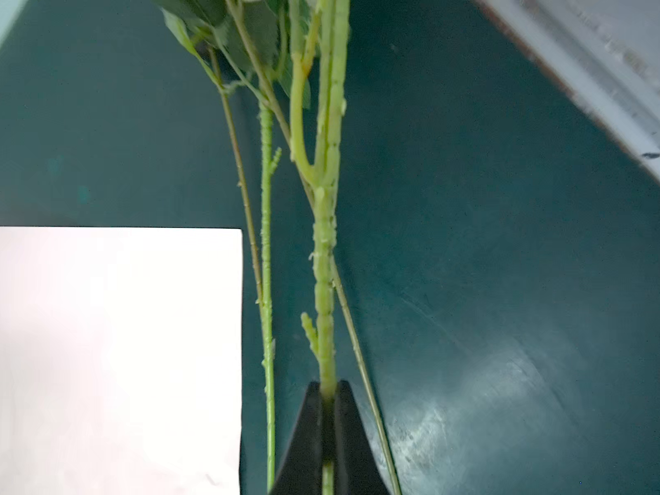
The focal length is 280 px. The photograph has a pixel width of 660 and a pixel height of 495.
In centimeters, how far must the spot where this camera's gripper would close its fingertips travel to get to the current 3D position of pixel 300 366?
10.8

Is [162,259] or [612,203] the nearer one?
[612,203]

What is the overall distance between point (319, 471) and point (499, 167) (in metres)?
0.168

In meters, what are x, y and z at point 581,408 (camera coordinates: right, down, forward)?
(0.139, 0.083, 0.160)

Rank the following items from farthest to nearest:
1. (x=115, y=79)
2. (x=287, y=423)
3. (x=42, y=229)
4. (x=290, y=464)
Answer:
(x=42, y=229) > (x=115, y=79) > (x=287, y=423) > (x=290, y=464)

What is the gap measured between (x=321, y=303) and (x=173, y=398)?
0.671ft

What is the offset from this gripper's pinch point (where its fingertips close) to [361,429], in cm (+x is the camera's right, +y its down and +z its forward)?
(1.2, -0.2, -1.9)

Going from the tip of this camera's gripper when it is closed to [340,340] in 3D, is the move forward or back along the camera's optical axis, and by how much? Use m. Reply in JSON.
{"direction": "forward", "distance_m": 0.094}

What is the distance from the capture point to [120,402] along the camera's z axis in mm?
236

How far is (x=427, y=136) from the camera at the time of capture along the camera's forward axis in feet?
0.561

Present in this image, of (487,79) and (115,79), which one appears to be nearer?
(487,79)

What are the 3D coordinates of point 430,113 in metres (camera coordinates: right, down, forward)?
(0.061, -0.077, 0.170)

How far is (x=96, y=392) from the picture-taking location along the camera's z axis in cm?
24.2

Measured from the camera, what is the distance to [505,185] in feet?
0.534

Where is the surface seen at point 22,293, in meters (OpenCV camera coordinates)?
(-0.296, 0.041, 0.259)

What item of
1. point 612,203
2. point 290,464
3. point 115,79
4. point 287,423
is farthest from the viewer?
point 115,79

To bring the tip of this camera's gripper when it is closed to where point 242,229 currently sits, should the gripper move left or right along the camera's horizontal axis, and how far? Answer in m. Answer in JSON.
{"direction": "left", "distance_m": 0.061}

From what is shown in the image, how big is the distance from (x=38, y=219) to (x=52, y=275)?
0.053 meters

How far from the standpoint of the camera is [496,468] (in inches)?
6.76

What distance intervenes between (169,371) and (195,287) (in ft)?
0.229

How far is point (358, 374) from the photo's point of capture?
18.7cm

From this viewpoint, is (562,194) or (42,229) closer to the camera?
(562,194)

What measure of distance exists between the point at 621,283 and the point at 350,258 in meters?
0.146

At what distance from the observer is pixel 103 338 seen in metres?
0.238

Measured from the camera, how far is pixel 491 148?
0.163 m

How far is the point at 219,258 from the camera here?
0.208m

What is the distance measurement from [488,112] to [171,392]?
0.293 meters
